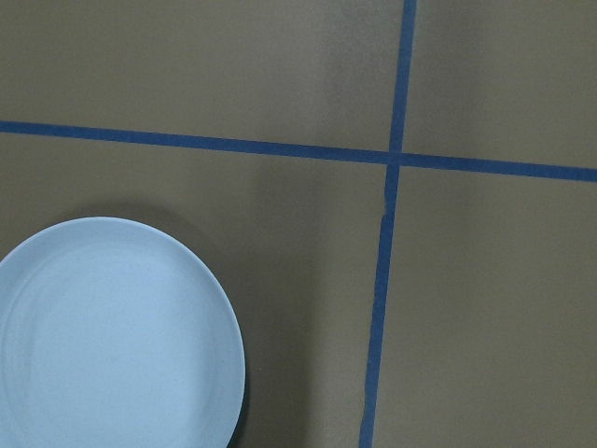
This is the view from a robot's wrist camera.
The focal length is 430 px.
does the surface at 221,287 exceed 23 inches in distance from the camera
no
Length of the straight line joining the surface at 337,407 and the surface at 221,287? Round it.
approximately 5 inches
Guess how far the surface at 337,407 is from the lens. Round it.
approximately 13 inches
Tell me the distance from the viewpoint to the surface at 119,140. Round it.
approximately 14 inches
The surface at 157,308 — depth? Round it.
approximately 14 inches
